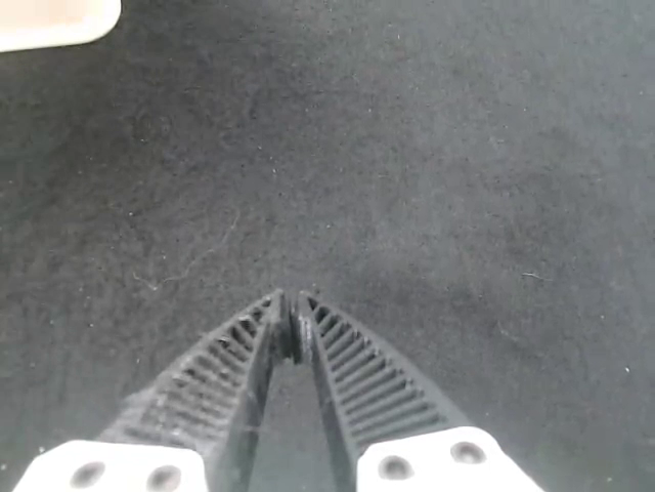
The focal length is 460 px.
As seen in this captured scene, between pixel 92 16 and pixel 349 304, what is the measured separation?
0.536 feet

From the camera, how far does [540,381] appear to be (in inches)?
6.67

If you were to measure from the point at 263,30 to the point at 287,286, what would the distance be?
4.70 inches

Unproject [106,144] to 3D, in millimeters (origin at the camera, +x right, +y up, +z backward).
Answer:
(-86, 38, -187)

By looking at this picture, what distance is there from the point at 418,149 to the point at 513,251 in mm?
57

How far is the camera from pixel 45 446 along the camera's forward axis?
0.150 meters

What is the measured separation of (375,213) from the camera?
0.186 m

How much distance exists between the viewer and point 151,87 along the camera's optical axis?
197 millimetres

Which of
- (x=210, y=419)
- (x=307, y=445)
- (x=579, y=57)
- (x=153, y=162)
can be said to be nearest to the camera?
(x=210, y=419)

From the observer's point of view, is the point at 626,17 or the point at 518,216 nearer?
the point at 518,216

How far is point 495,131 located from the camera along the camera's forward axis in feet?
0.663

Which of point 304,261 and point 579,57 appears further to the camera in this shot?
point 579,57

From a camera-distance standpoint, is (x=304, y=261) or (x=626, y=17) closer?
(x=304, y=261)

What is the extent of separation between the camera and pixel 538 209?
19.2cm

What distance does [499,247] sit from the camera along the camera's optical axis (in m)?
0.185

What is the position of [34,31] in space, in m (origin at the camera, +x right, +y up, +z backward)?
(-0.119, 0.086, -0.192)

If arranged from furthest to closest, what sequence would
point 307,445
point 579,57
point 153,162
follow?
point 579,57 → point 153,162 → point 307,445

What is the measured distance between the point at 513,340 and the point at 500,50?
5.24 inches

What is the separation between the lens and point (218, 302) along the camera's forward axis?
0.169m

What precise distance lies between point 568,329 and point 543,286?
1.8cm

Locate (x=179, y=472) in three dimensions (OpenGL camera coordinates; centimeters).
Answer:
(-2.3, -3.7, -7.5)

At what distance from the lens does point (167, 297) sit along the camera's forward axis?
16.9cm

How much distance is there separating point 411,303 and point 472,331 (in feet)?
0.080
